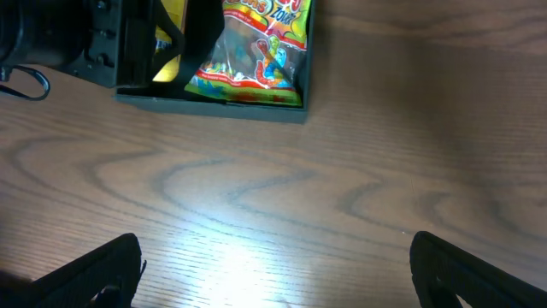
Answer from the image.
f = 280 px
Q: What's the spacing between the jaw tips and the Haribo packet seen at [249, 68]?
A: Distance is 25.5 centimetres.
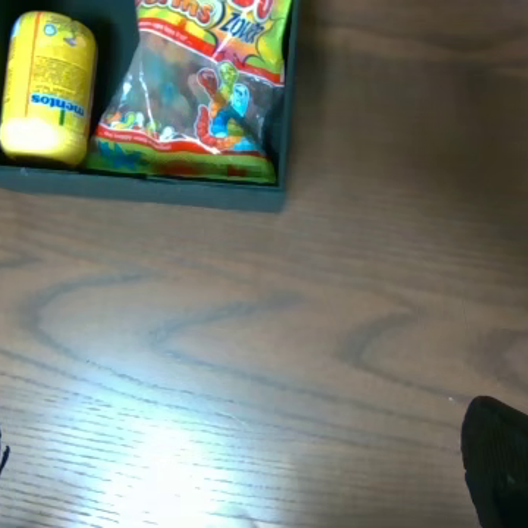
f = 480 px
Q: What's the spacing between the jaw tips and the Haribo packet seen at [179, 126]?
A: Distance is 25.1 centimetres.
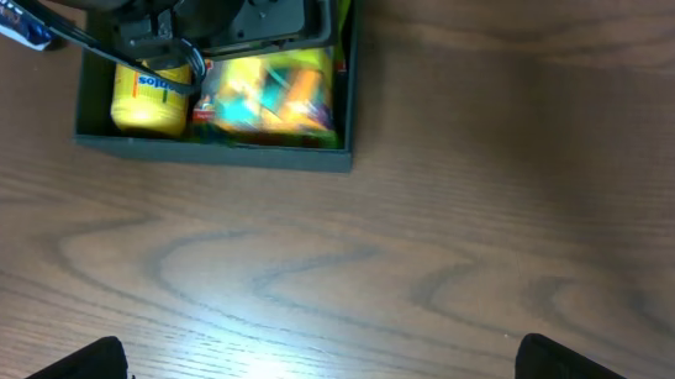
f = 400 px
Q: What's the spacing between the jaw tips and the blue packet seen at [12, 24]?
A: Distance is 42.2 centimetres.
